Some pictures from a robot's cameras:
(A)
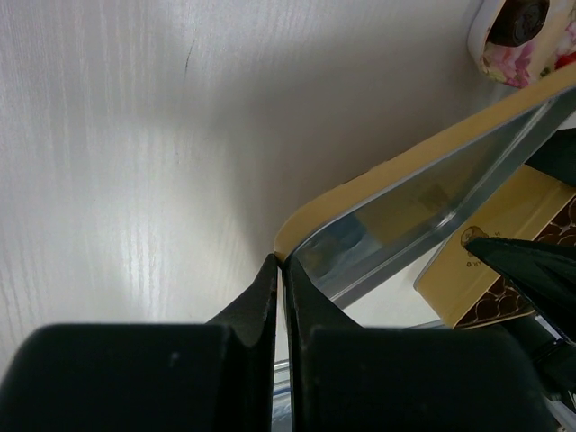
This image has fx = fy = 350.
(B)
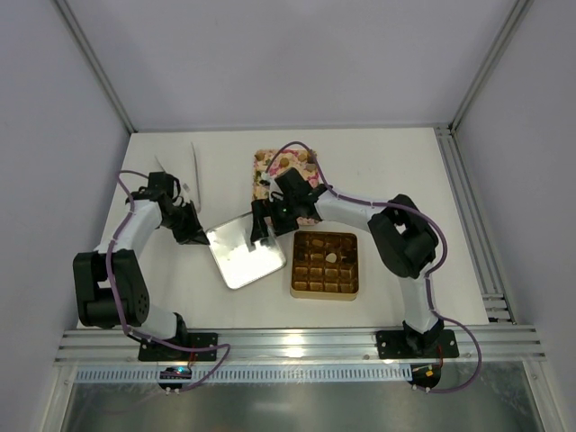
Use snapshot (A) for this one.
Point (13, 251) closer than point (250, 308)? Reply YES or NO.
NO
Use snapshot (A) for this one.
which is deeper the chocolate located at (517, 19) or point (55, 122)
the chocolate located at (517, 19)
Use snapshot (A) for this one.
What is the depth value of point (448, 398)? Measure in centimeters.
3.0 centimeters
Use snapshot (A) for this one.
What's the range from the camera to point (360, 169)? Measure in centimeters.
23.0 centimeters
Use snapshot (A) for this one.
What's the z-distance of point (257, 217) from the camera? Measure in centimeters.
22.0 centimeters
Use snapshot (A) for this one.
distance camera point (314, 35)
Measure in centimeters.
16.1 centimeters
